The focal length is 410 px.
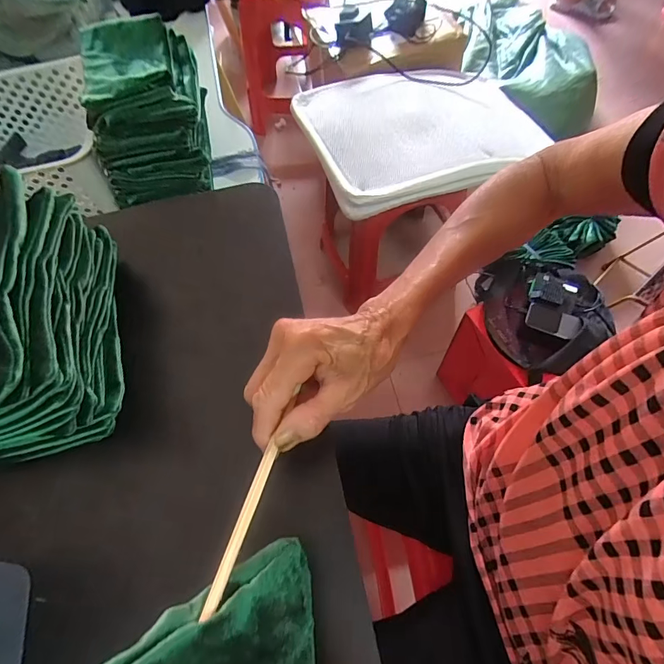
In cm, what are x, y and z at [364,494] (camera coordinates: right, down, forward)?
(4.1, 20.8, 52.4)

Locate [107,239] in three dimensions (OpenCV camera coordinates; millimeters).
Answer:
(-201, -82, 366)

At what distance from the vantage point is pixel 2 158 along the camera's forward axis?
60.8 cm

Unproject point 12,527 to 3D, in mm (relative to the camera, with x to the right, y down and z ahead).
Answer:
(-227, 139, 288)

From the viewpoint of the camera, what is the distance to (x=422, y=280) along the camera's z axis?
31.2 centimetres

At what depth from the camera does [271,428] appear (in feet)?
0.854

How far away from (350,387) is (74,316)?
8.42 inches

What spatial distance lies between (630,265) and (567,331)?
2.074 feet

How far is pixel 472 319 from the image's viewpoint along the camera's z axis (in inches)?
31.77

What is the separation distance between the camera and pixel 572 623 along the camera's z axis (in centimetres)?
28.2

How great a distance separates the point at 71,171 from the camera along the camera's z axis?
47.8 centimetres

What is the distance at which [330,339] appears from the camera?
0.875 feet

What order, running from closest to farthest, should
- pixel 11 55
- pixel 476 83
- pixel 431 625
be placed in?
pixel 431 625
pixel 11 55
pixel 476 83

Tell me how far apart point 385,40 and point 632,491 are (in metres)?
1.160

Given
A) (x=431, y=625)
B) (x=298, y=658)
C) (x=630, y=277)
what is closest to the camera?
(x=298, y=658)

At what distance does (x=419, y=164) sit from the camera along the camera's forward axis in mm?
860

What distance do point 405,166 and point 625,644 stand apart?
808 mm

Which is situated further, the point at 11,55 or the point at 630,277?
the point at 630,277

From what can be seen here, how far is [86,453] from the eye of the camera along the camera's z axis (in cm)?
31.5

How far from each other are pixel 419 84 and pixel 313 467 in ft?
3.186

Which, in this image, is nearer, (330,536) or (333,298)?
(330,536)

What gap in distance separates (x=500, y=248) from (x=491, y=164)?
0.562m
